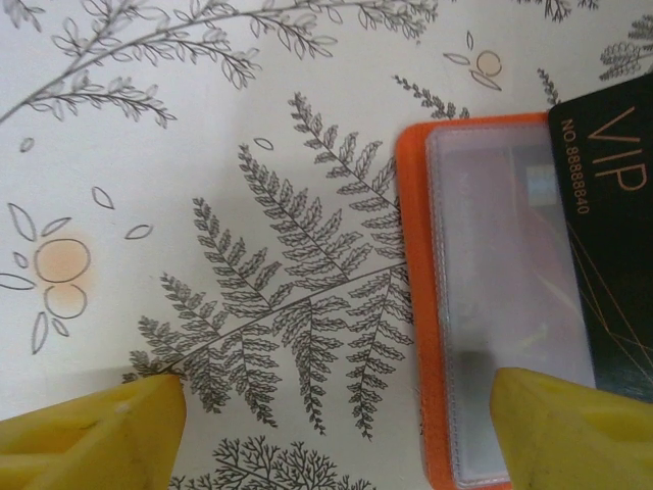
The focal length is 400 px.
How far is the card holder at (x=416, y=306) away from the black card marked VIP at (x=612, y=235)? 5.1 centimetres.
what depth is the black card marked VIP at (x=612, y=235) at 9.8 centimetres.
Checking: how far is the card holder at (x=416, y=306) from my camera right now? 10.5 centimetres.
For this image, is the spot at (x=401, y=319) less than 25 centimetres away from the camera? Yep.
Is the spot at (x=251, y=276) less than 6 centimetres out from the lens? Nope.
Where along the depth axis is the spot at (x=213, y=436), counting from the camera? 10.1 centimetres.
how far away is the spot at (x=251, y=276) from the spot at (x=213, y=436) 4.2 centimetres.
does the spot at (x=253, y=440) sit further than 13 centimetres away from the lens Nope.
